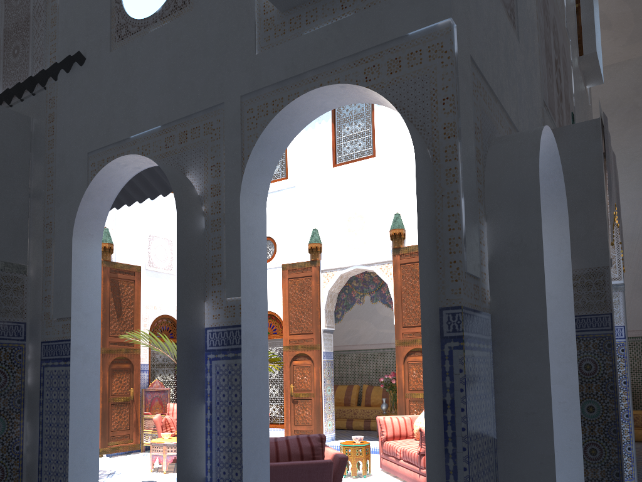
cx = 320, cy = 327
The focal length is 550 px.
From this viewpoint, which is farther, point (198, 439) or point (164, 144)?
point (164, 144)

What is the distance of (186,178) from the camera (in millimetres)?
2247

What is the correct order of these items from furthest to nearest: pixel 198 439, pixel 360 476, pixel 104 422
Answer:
1. pixel 104 422
2. pixel 360 476
3. pixel 198 439

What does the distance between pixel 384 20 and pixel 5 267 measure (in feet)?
7.05

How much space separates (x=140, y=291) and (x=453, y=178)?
6.52 meters

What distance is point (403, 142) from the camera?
6.86 metres

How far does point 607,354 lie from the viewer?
2.98 meters

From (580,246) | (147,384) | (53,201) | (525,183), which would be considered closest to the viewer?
(525,183)

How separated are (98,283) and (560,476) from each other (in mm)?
2200

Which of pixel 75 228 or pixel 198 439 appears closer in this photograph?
pixel 198 439

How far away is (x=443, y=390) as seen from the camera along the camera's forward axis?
64.2 inches

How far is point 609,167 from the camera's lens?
307 centimetres

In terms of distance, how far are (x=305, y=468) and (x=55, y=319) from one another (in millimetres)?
1462

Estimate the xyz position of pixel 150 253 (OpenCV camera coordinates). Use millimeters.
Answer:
(-2436, -1058, 7860)

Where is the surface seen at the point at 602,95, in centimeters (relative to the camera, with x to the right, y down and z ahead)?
(399, -329, 780)

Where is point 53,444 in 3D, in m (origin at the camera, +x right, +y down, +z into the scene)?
(-1.29, 0.56, 2.65)

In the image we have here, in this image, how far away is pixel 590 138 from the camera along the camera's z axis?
309 centimetres

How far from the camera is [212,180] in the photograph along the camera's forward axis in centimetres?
219

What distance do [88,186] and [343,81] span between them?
1.21 meters

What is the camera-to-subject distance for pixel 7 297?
2.76 meters

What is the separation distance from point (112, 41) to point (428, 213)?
75.1 inches

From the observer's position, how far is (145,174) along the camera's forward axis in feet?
10.7

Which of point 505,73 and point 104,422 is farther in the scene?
point 104,422
